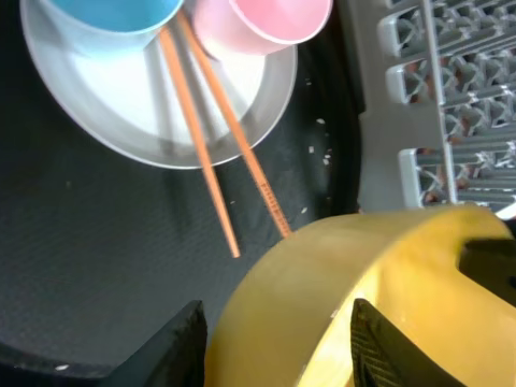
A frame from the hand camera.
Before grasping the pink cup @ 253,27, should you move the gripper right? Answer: No
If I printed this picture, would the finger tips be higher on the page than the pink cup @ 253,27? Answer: No
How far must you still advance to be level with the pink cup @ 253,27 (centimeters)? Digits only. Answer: 15.0
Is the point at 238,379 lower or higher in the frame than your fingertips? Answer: Lower
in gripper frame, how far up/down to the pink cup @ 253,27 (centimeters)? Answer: 7.0 up
